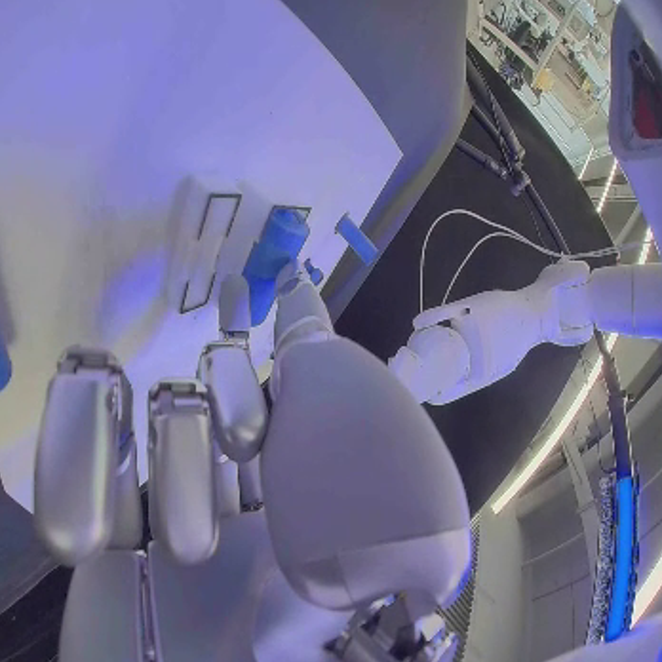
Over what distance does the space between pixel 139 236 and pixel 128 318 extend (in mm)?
39

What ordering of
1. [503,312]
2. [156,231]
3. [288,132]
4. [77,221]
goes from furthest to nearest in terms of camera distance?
[503,312] > [288,132] > [156,231] > [77,221]

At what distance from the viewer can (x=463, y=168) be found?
605 mm

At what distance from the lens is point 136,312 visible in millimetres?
102

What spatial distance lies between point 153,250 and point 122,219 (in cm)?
2.2

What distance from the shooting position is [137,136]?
58 millimetres

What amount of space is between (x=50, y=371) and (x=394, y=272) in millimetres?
725

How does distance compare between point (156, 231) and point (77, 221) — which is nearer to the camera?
point (77, 221)

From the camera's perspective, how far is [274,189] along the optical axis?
14.0cm

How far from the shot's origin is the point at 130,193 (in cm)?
6.7

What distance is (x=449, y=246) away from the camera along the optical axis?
65.3 centimetres

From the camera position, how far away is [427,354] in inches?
12.77

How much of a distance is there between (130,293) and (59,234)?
4.5cm

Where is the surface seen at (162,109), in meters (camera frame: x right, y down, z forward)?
(-0.051, -0.060, 0.060)

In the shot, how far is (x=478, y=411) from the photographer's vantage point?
908 millimetres

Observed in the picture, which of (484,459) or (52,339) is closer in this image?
(52,339)

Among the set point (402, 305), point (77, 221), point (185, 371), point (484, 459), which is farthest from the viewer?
point (484, 459)

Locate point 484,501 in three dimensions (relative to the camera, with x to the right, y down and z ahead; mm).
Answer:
(714, 580, 961)

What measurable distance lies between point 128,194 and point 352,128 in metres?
0.152

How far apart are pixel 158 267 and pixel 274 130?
0.253ft

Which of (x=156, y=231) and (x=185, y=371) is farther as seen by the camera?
(x=185, y=371)

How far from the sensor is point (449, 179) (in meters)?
0.618

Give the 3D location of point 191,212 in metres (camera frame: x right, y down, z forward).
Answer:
(-0.056, -0.041, 0.092)
